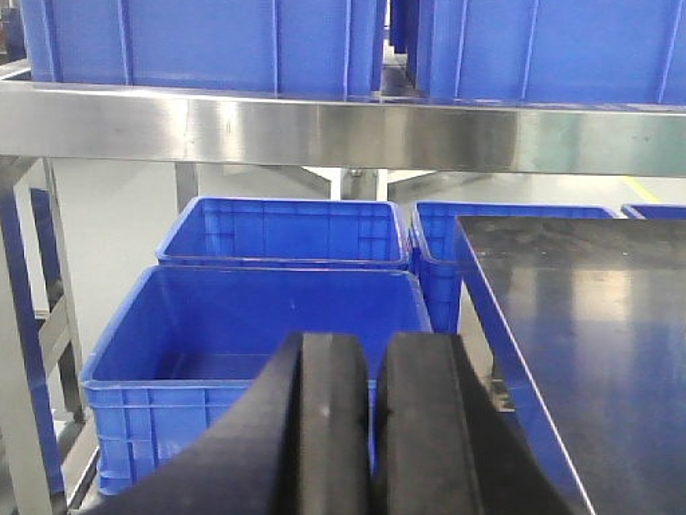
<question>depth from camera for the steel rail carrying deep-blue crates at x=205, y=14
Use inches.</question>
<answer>Estimated at 23.1 inches.</answer>
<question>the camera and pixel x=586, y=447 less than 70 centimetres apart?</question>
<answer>yes</answer>
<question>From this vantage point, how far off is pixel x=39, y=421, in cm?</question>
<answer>I'd say 69.6 centimetres.</answer>
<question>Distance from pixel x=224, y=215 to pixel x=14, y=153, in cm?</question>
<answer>Close to 78.0 centimetres.</answer>
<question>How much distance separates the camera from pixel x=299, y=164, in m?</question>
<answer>The camera is 0.592 metres from pixel x=299, y=164.</answer>
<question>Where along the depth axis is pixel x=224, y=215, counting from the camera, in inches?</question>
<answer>The depth is 53.4 inches.</answer>
